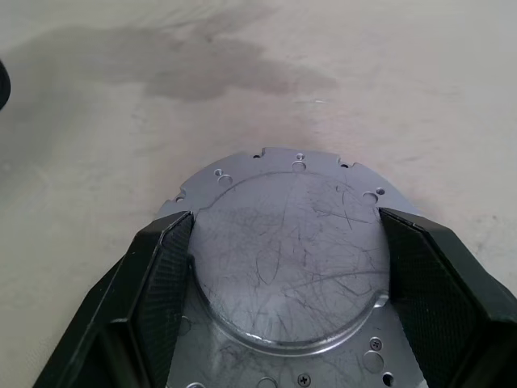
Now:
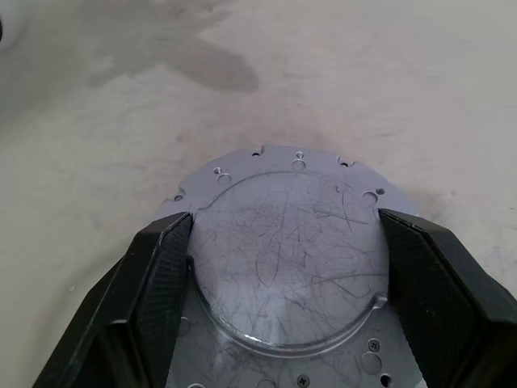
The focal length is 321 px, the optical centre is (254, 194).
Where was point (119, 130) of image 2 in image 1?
[138, 184]
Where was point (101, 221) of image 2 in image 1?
hidden
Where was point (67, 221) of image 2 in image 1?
hidden
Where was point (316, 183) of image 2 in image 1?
moved
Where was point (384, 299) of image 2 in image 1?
moved
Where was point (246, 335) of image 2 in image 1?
moved
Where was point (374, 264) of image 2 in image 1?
moved
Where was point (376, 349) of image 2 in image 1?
moved
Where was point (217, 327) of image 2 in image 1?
moved
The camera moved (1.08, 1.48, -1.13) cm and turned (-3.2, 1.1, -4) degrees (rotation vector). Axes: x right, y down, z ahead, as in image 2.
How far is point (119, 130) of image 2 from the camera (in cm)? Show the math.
In image 1: (138, 184)
Lens distortion: small
Corrected for the turn = (138, 184) rotated by (3.2, -1.1, 4) degrees = (132, 157)
Shift in y = 157 - 130 = 27 px
Pixels from centre = 157 - 194 = -37 px
Depth = (focal length * move down - pixels from centre * move ahead) / shift = (321 * 1.48 - (-37) * (-1.13)) / 27 = (475.08 - 41.81) / 27 = 433.27 / 27 = 16.0 cm
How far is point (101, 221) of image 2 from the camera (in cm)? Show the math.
In image 1: hidden, so can't triangulate
Depth: about 12.6 cm
